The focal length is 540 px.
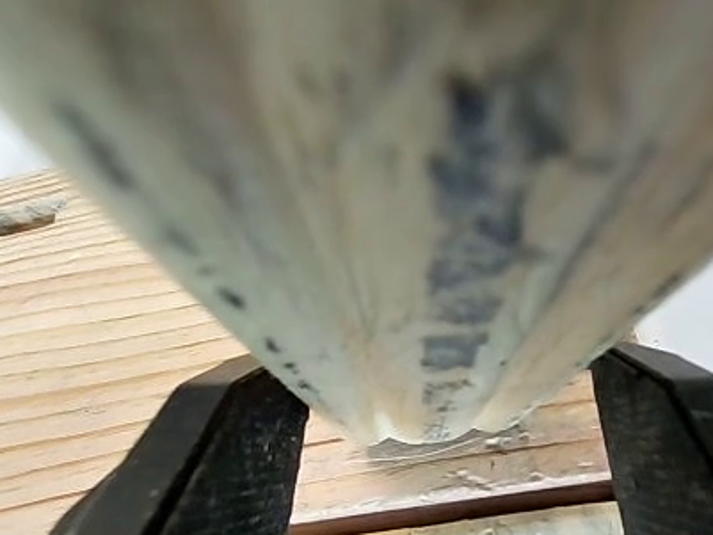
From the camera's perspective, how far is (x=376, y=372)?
0.07 meters

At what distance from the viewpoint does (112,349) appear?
5.64 inches

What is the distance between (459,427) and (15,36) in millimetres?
84

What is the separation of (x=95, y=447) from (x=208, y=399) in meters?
0.07

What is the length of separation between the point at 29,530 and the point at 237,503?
0.07 m

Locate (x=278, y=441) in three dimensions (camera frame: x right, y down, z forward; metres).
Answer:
(-0.012, 0.028, 0.086)

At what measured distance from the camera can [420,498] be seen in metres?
0.10

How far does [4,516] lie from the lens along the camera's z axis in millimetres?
122

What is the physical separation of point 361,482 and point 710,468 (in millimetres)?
71

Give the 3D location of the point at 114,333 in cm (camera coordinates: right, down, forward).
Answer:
(-6.0, 1.7, 14.6)

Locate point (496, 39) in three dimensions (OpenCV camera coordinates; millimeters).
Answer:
(9, -15, 36)

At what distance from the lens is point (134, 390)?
0.439 feet

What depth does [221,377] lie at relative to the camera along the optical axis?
78mm

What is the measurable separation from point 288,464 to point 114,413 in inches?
2.34

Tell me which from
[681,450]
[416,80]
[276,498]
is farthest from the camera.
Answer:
[276,498]

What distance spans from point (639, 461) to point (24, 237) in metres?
0.18

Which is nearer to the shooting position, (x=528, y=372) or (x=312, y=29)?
(x=312, y=29)

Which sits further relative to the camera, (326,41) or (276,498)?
(276,498)

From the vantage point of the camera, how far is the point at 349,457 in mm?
114

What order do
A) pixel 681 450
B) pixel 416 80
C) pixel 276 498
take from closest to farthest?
pixel 416 80
pixel 681 450
pixel 276 498

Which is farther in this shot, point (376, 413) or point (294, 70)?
point (376, 413)

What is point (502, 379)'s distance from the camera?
73 millimetres

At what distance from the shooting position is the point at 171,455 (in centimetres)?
6.4
